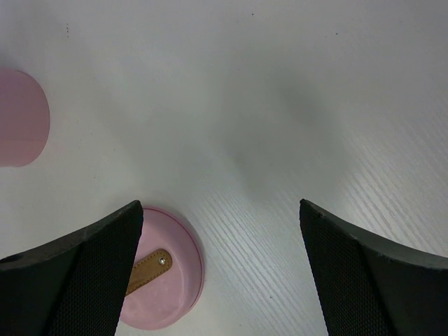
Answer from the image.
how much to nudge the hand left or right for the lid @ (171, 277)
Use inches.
1.6in to the left
